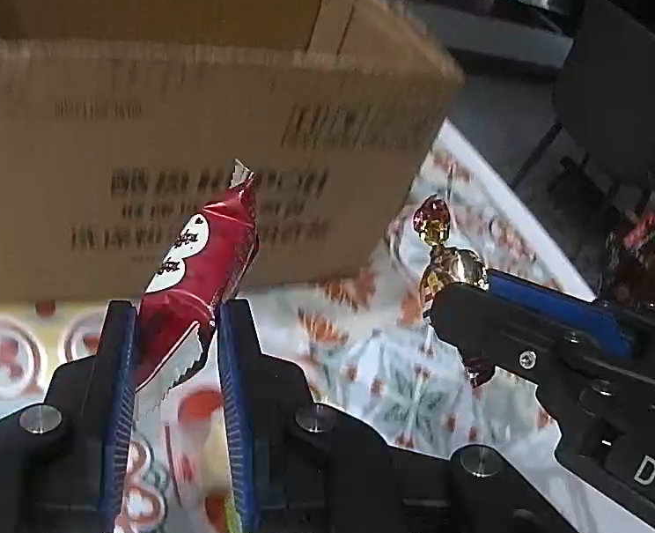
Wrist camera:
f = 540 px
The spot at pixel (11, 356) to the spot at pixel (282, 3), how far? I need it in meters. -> Just about 0.270 m.
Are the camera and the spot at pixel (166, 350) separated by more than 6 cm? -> yes
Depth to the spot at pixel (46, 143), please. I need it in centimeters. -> About 17.5 cm.
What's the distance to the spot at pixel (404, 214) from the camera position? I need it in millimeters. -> Close to 419 mm.
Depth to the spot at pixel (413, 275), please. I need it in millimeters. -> Depth: 376 mm.
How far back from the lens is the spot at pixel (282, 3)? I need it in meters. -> The camera is 0.324 m from the spot at pixel (282, 3).
